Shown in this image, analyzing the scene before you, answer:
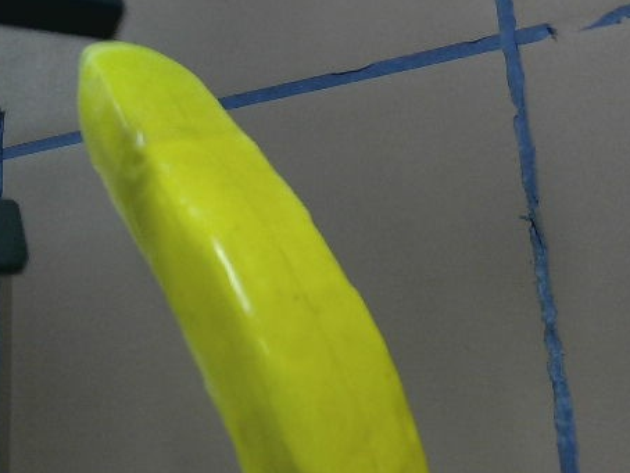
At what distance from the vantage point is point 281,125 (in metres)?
0.434

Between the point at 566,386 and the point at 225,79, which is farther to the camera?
the point at 225,79

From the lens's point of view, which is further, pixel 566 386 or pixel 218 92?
pixel 218 92

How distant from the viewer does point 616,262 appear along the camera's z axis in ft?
1.164

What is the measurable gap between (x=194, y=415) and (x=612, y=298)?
0.871 ft

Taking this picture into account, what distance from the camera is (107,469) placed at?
44.2 centimetres

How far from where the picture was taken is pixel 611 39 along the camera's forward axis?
0.371 m

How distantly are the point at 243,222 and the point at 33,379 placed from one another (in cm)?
40.3

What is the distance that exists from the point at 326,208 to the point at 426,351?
0.109 m

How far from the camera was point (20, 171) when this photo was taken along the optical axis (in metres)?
0.507

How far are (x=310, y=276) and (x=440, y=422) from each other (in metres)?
0.267

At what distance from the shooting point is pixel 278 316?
129 millimetres

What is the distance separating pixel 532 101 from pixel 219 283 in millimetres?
303

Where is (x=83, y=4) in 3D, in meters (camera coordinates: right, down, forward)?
(-0.052, -0.052, 0.142)

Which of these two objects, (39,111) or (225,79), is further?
(39,111)

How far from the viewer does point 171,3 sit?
0.480 metres

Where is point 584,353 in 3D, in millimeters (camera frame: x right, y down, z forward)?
(146, 63, 354)

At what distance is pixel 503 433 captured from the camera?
1.186 ft

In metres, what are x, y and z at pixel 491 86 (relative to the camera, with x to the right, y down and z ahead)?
(0.107, -0.091, 0.390)

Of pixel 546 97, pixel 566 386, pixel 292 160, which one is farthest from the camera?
pixel 292 160

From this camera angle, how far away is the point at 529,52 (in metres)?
0.386

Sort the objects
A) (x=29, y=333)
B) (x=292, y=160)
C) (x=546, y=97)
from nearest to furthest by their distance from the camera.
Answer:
(x=546, y=97)
(x=292, y=160)
(x=29, y=333)

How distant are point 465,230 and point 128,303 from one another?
239 mm
